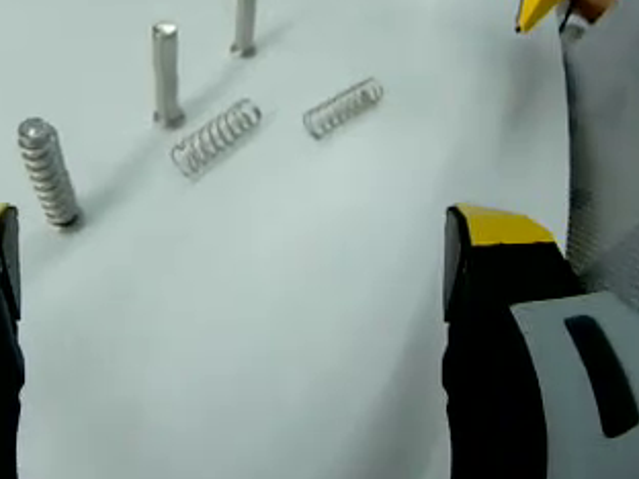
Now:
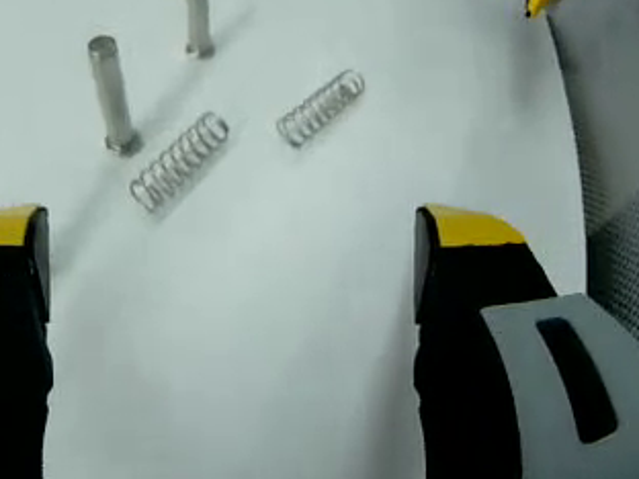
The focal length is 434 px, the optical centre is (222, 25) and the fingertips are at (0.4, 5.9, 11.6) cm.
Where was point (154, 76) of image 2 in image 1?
[200, 68]
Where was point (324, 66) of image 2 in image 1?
[350, 73]
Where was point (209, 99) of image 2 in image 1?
[247, 90]
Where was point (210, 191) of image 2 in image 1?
[239, 168]
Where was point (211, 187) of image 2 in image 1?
[241, 164]
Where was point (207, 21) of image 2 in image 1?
[253, 25]
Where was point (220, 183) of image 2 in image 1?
[248, 162]
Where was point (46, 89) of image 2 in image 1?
[102, 67]
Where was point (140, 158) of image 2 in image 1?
[182, 132]
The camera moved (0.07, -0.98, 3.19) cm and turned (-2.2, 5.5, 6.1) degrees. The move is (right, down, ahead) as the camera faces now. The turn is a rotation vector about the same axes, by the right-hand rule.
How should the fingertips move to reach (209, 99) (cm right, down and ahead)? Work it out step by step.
In image 1: (247, 90)
Lens distortion: small
With the camera's turn undone = (247, 90) rotated by (2.2, -5.5, -6.1) degrees = (211, 72)
Shift in y = 72 - 99 = -27 px
Pixels from centre = 72 - 25 = 47 px
Depth = (focal length × move down - pixels from centre × move ahead) / shift = (434 × (-0.98) - 47 × 3.19) / (-27) = (-425.32 - 149.93) / (-27) = -575.25 / (-27) = 21.3 cm
Right of the camera = (x - centre x) × depth / focal length = (209 - 222) × 21.3 / 434 = -0.6 cm
Down from the camera = (y - centre y) × depth / focal length = (99 - 25) × 21.3 / 434 = 3.6 cm
From the fingertips = (right, down, depth) - fingertips = (-0.6, 3.6, 21.3) - (0.4, 5.9, 11.6) = (-1.0, -2.3, 9.7) cm
If I closed now, would that point be between the fingertips? no
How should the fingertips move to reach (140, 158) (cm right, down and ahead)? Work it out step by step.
In image 1: (182, 132)
Lens distortion: too large to triangulate
Estimated depth ≈ 18.7 cm
Right of the camera ≈ -3.7 cm
Down from the camera ≈ 6.0 cm
From the fingertips = (right, down, depth) - fingertips = (-3.7, 6.0, 18.7) - (0.4, 5.9, 11.6) = (-4.1, 0.1, 7.1) cm
If I closed now, would that point be between the fingertips? no
